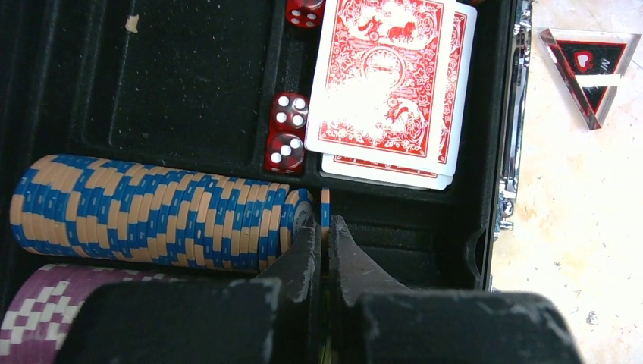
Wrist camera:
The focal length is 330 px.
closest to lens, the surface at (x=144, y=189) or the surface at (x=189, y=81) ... the surface at (x=144, y=189)
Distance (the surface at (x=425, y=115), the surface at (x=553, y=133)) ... 4.3 inches
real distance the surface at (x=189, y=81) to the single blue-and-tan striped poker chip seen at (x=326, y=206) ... 3.6 inches
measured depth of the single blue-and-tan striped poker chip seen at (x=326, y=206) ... 5.4 inches
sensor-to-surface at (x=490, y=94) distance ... 6.0 inches
